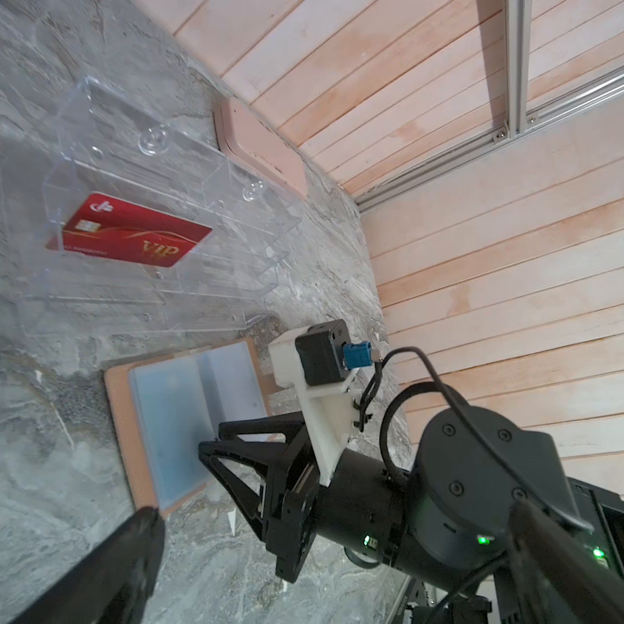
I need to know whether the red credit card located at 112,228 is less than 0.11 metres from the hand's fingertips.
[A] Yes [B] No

[B] No

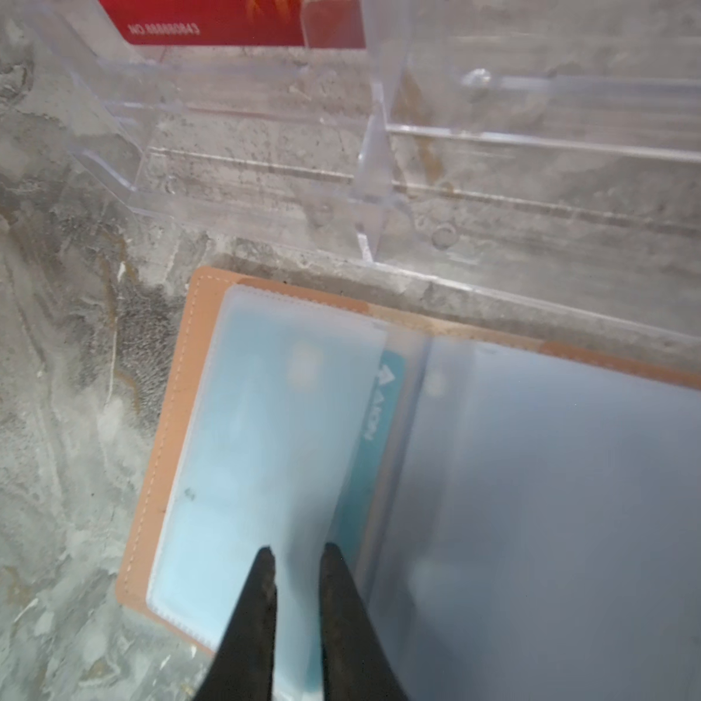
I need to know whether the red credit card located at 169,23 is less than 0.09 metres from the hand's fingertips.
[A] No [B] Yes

[A] No

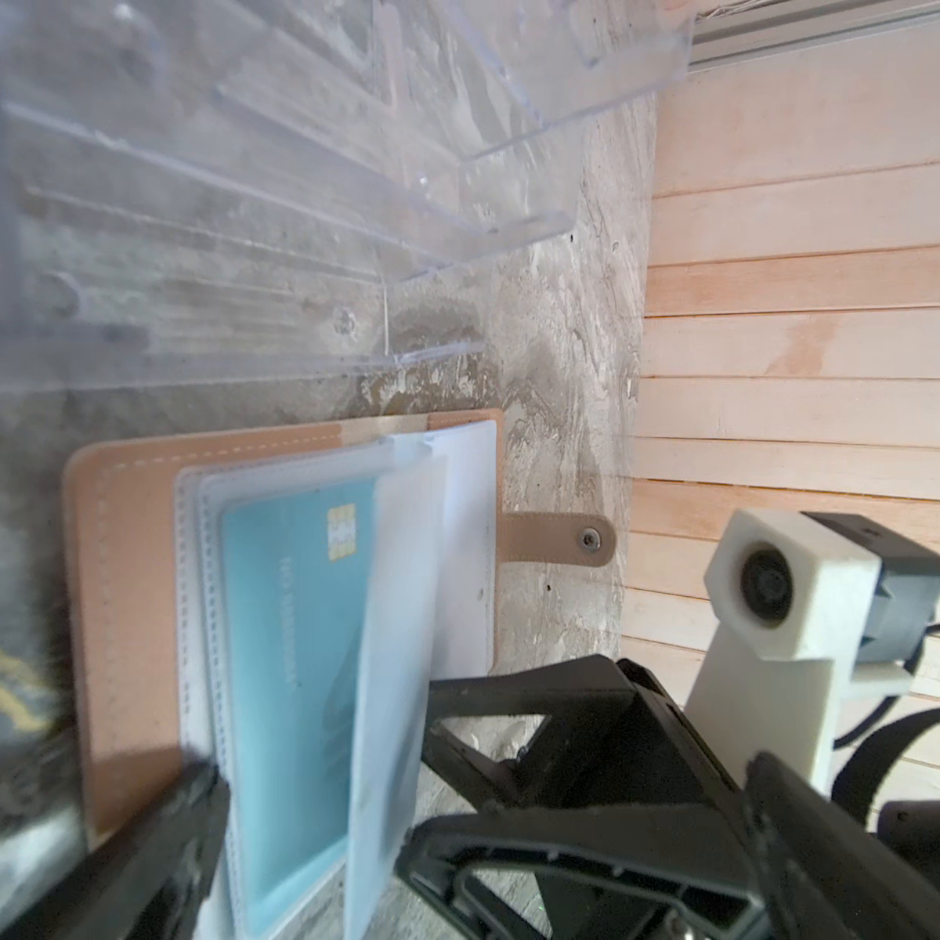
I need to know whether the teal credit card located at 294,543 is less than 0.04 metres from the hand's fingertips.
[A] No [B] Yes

[A] No

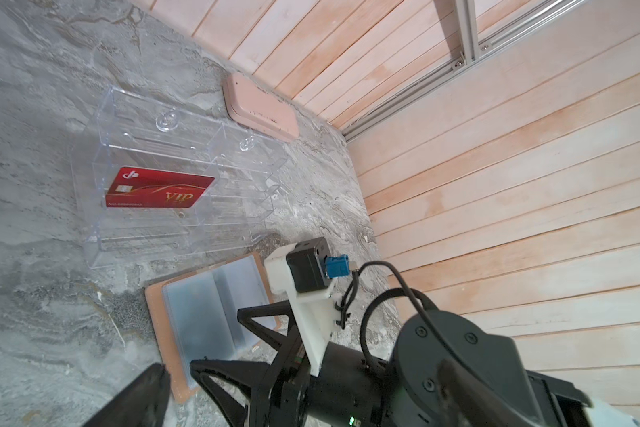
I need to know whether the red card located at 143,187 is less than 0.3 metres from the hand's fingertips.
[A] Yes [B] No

[A] Yes

